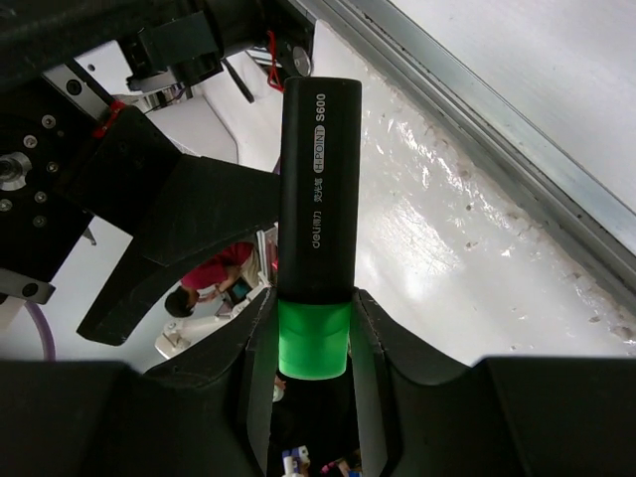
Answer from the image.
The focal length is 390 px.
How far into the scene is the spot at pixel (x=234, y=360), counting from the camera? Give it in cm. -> It's roughly 7.5 cm from the lens.
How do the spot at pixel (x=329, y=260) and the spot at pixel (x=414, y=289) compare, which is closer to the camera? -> The spot at pixel (x=329, y=260), I think.
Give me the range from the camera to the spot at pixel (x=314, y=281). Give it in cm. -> It's roughly 13.0 cm from the lens.
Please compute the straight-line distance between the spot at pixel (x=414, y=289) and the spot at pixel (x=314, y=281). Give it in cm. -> Somewhere around 32.5 cm.
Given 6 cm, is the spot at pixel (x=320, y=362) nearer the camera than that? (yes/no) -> No
